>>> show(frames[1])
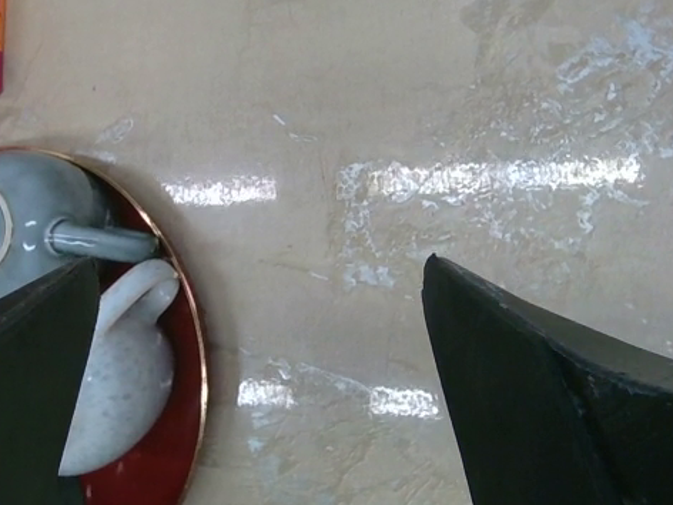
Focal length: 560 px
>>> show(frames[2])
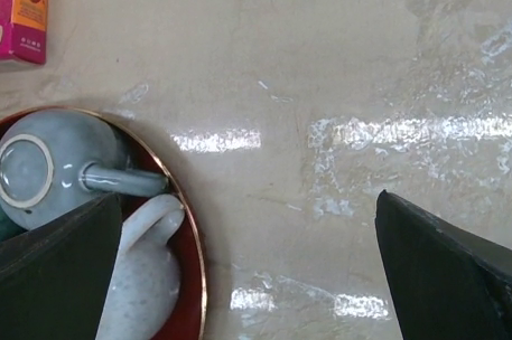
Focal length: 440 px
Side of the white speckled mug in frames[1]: left.
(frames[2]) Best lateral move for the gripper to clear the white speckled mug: right.
